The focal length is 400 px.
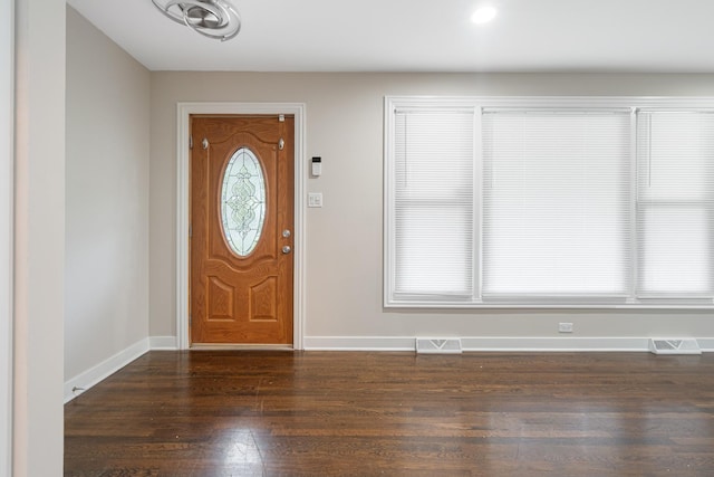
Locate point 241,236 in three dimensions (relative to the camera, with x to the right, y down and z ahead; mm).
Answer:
(-1033, -20, 3547)

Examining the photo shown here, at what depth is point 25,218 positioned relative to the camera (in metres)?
1.13

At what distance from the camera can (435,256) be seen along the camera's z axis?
3531 mm

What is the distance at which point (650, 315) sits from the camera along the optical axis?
3549 millimetres

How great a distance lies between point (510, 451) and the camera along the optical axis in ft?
6.28

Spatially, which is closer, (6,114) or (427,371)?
(6,114)

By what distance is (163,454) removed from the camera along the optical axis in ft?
6.18

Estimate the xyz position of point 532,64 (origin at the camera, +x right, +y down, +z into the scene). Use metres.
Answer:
(1.48, -1.47, 3.34)

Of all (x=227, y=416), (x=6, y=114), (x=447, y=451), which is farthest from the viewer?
(x=227, y=416)

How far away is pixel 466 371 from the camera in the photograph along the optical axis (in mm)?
3006

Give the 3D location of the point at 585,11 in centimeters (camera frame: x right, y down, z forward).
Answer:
(147, -146, 255)

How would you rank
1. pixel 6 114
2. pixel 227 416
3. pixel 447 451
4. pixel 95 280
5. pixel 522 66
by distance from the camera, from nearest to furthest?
pixel 6 114, pixel 447 451, pixel 227 416, pixel 95 280, pixel 522 66

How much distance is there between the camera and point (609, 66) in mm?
3379

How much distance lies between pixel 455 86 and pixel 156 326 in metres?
3.39

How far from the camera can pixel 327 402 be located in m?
2.45

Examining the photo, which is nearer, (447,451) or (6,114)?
(6,114)

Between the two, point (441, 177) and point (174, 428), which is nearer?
point (174, 428)

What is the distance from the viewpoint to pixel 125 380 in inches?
110

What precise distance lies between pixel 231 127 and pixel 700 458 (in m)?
3.78

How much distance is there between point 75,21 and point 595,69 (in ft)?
13.0

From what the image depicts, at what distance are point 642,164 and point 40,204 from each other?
4.20m

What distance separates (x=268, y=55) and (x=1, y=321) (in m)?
2.71

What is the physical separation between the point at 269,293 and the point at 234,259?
0.43 metres
